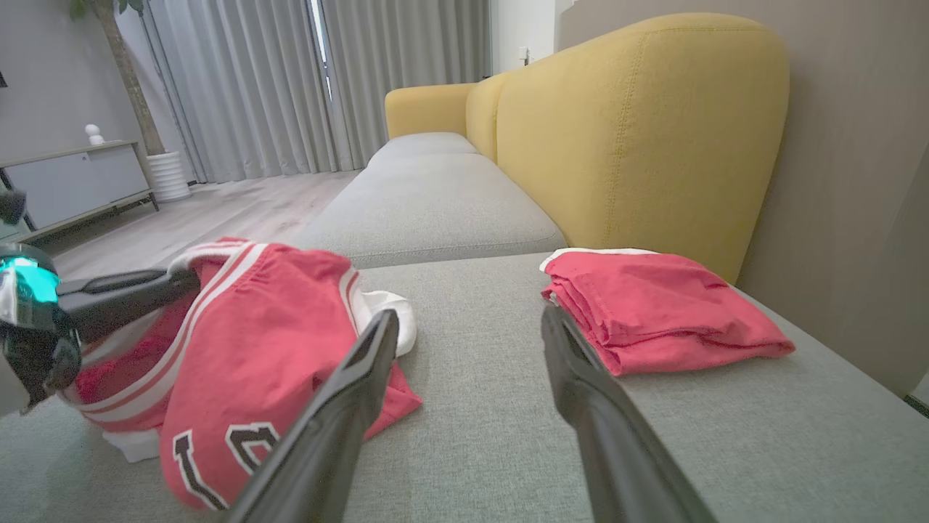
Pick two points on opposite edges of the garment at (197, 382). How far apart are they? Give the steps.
Actual span ~ 17.7 cm
Opposite edges: (130, 459), (314, 250)
Span in the image = sqrt((314 - 130)**2 + (459 - 250)**2) = 278 px
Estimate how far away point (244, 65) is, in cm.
311.2
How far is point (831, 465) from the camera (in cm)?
20.1
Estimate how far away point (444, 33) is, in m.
3.157
